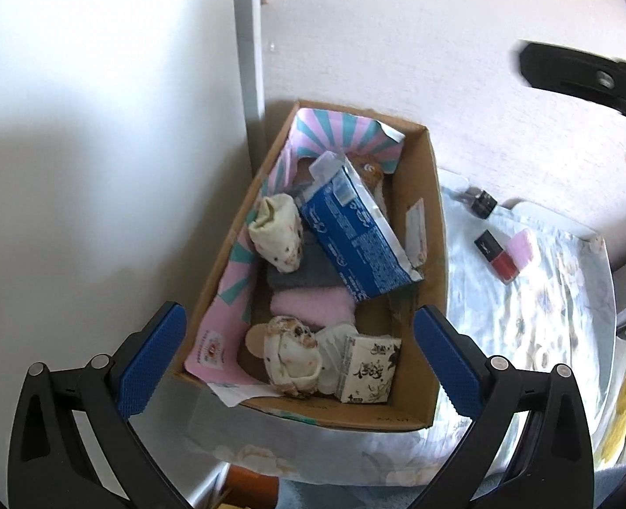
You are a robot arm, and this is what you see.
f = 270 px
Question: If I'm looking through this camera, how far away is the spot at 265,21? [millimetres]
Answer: 207 millimetres.

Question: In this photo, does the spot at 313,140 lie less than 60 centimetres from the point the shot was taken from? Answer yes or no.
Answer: Yes.

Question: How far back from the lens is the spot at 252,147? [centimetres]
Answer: 30.9 centimetres.

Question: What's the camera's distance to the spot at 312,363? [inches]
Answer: 7.9 inches.

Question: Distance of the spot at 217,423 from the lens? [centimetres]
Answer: 20.9 centimetres.

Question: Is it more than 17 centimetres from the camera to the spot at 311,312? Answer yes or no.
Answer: Yes.

